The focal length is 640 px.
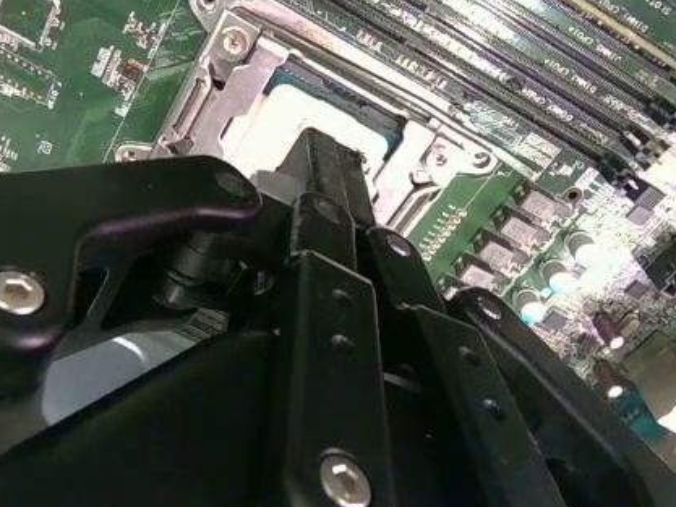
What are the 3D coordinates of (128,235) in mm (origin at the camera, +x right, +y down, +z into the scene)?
(-30, -3, 89)

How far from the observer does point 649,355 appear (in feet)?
0.770

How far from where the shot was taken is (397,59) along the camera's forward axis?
0.183m

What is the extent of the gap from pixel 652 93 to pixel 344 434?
0.521 feet

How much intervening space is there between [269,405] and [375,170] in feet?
0.425

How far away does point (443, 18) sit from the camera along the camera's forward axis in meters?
0.176

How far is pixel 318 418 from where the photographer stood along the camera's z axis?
0.070 m

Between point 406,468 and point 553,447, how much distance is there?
36 mm

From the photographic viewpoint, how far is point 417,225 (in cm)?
21.4

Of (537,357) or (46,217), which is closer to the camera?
(46,217)

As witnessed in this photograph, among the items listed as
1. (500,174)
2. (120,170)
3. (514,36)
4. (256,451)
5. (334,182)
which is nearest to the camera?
(256,451)

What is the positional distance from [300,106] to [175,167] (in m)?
0.085

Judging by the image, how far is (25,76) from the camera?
0.186 metres

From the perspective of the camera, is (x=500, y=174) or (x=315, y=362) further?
(x=500, y=174)

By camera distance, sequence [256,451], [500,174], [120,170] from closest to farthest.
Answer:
1. [256,451]
2. [120,170]
3. [500,174]

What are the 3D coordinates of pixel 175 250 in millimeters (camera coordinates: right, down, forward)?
(-27, -1, 103)

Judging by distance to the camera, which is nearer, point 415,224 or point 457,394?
point 457,394

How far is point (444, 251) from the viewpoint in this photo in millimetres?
220

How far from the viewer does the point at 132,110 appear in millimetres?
192

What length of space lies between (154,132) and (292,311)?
0.128 metres

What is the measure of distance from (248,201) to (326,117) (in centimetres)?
8.2

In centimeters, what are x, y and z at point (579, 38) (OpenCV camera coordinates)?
(6.7, -6.0, 18.1)

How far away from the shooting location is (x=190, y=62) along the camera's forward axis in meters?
0.184
